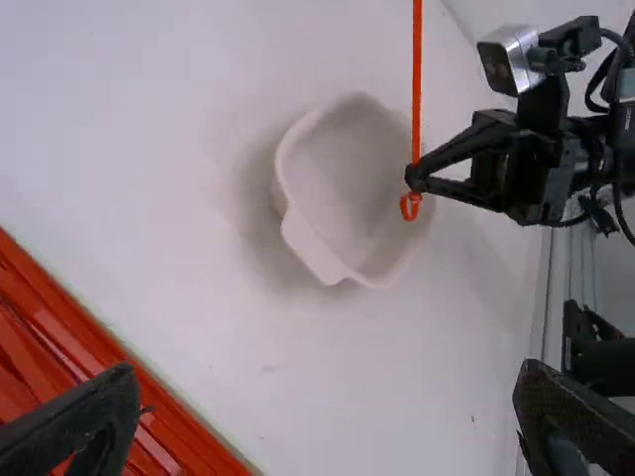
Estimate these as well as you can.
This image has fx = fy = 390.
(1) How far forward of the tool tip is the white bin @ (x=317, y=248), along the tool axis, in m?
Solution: Roughly 0.167 m
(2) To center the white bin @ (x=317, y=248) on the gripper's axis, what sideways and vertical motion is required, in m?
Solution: Left 0.006 m and down 0.049 m
